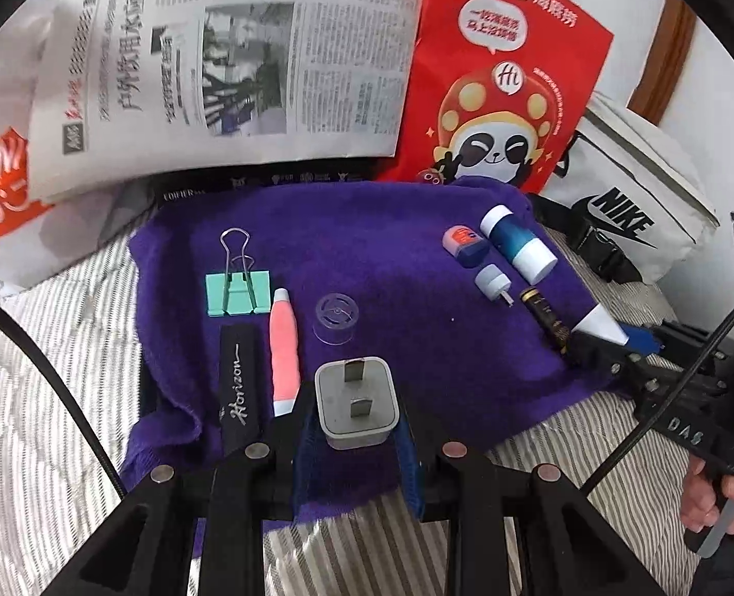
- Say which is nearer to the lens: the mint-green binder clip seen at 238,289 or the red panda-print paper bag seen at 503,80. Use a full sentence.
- Checking the mint-green binder clip seen at 238,289 against the red panda-print paper bag seen at 503,80, the one with less depth is the mint-green binder clip.
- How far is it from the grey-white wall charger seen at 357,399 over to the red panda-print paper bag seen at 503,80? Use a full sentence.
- The 3D distance between the grey-white wall charger seen at 357,399 and the red panda-print paper bag seen at 503,80 comes to 29.3cm.
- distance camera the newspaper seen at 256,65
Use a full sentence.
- In camera coordinates, the newspaper seen at 256,65 has a depth of 16.3cm.
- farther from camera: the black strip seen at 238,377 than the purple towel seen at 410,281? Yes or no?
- no
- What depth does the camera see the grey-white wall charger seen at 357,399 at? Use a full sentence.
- The scene depth at the grey-white wall charger seen at 357,399 is 9.5cm.
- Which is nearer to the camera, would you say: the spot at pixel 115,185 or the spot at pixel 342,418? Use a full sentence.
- Between the spot at pixel 115,185 and the spot at pixel 342,418, the one that comes first in depth is the spot at pixel 342,418.
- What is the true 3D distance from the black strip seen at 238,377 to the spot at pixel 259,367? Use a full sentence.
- The segment joining the black strip seen at 238,377 and the spot at pixel 259,367 has a length of 1.5cm.
